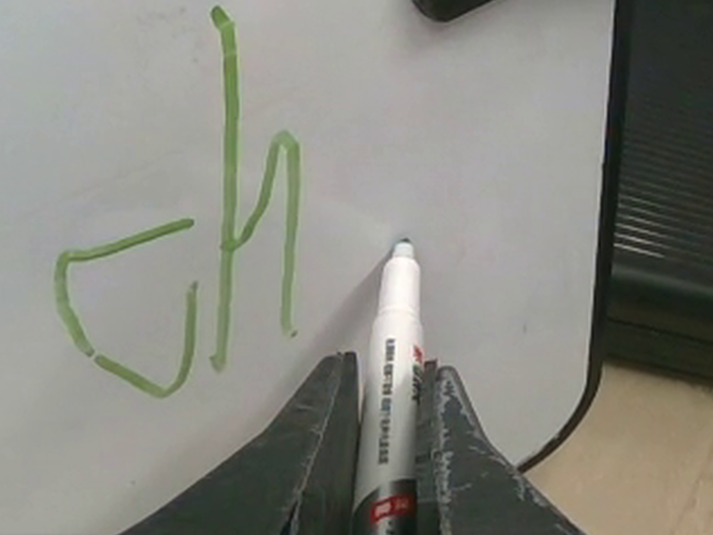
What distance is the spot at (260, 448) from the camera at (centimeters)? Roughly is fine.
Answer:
10 centimeters
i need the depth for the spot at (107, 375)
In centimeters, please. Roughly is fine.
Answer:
17 centimeters
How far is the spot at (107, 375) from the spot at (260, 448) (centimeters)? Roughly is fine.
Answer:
8 centimeters
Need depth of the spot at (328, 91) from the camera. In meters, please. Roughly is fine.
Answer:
0.16 meters
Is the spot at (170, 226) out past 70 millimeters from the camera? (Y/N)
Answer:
Y
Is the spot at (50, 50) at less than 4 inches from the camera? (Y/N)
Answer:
N
